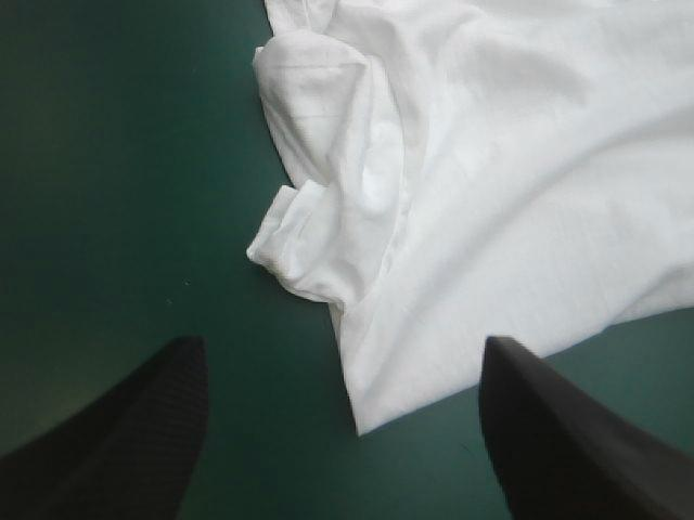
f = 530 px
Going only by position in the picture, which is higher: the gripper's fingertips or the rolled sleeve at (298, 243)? the rolled sleeve at (298, 243)
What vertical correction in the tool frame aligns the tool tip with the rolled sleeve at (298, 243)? 33 millimetres down
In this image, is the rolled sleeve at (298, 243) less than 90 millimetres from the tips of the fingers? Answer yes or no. no
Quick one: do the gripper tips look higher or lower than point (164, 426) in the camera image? higher
